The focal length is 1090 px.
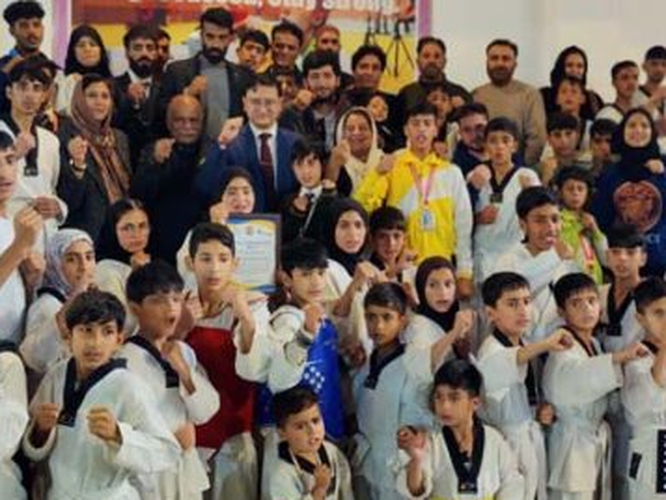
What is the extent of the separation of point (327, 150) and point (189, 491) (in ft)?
7.00

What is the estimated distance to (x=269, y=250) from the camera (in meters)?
4.24

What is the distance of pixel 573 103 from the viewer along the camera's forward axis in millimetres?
6649

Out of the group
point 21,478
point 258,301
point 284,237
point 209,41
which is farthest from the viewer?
point 209,41

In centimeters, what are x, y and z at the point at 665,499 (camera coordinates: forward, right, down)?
(409, 126, 95)

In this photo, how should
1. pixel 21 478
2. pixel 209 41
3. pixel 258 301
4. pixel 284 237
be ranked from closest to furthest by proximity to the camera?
pixel 21 478 < pixel 258 301 < pixel 284 237 < pixel 209 41

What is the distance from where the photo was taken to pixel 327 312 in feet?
14.1

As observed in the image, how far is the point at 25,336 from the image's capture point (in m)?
3.89

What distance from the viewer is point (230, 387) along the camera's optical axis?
403cm

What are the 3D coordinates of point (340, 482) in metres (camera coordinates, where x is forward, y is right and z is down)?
(3.91, 0.03, 0.83)

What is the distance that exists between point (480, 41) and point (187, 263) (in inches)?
182

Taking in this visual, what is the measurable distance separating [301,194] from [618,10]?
4472 mm

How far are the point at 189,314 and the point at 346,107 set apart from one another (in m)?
2.48

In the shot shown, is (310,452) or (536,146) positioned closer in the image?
(310,452)

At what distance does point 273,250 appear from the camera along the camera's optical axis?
4.25 m

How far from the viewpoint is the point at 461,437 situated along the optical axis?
12.9 ft

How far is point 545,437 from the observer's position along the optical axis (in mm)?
4291

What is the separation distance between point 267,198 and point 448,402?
5.10 ft

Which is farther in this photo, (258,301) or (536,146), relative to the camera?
(536,146)

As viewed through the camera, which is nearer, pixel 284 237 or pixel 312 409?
pixel 312 409

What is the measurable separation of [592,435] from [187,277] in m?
1.71

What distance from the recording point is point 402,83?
8.03 m

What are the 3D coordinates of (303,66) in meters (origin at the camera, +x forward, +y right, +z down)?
(6.86, -0.19, -1.16)
